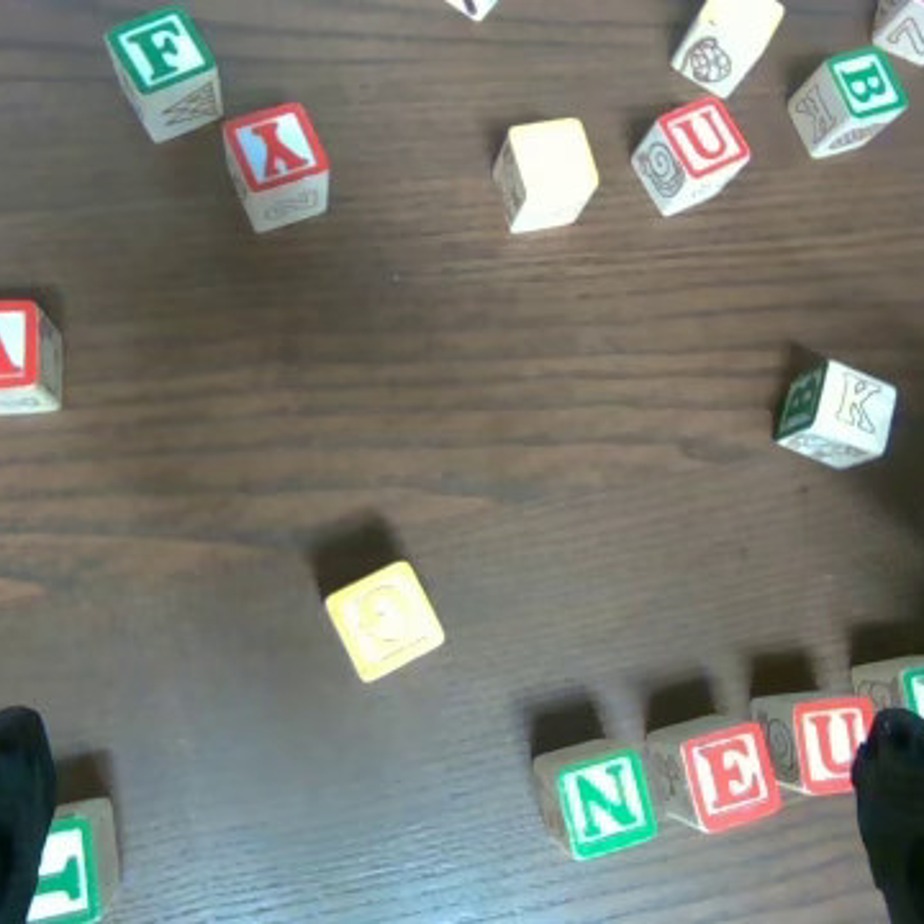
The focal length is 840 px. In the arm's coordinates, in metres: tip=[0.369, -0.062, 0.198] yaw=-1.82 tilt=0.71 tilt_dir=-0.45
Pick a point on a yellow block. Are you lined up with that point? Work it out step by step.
Yellow block: at (381, 619)
Going straight down, the gripper lands at: (338, 695)
Offset right in the image ≈ 0.011 m
Offset up in the image ≈ 0.026 m
Image right, in the arm's axes = (cos(yaw), sin(yaw)) = (cos(-1.82), sin(-1.82)) = (-0.247, -0.969)
Image up, in the arm's axes = (-sin(yaw), cos(yaw)) = (0.969, -0.247)
Move = offset right · image right + offset up · image up = 0.011 · (-0.247, -0.969) + 0.026 · (0.969, -0.247) = (0.022, -0.017) m
Goal = tip + move = (0.369, -0.062) + (0.022, -0.017) = (0.391, -0.079) m
Distance to move = √(0.022² + (-0.017)²) = 0.028 m
Lined up (within 0.02 m)? 0.028 ≥ 0.02, so no
